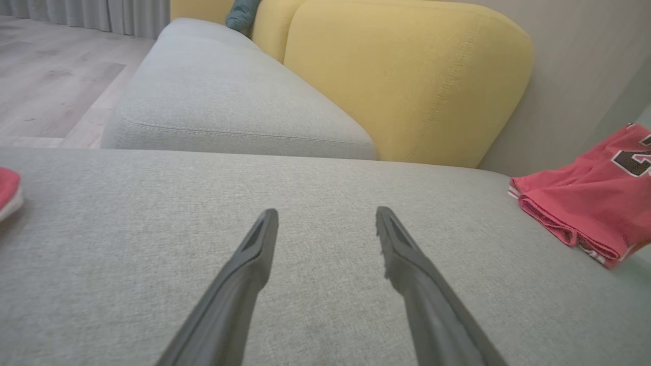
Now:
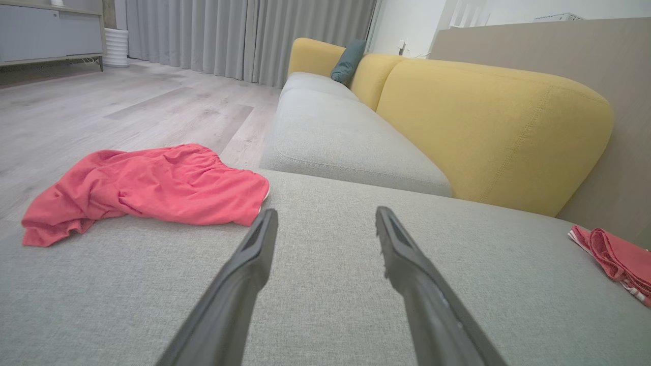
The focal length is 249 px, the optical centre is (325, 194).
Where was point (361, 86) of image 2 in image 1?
[263, 34]
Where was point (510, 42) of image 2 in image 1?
out of view
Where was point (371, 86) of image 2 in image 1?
[274, 34]
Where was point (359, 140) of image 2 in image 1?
[256, 93]
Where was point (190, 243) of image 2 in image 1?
out of view
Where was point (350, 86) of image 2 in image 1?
[250, 35]
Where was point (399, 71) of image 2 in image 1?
[304, 12]
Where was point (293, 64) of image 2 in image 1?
[174, 10]
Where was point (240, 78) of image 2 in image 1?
[107, 29]
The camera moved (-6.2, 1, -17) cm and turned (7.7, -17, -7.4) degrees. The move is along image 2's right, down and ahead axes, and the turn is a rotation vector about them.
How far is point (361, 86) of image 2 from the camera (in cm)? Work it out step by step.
Match in image 1: (263, 34)
Lens distortion: small
With the camera's turn undone = (263, 34) rotated by (-7.7, 17, 7.4) degrees = (357, 79)
Disparity in y = 79 − 86 = -7 px, too small to triangulate
Depth ≈ 201.0 cm
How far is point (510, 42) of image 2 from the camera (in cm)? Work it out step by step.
Match in image 1: out of view, so can't triangulate
Depth ≈ 104.5 cm
